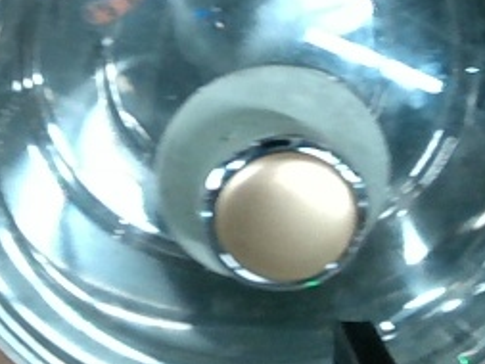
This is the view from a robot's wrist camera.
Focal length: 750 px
the metal knob near (286, 213) breadth ... 3.6 cm
the metal knob near (286, 213) depth estimate ... 19.0 cm
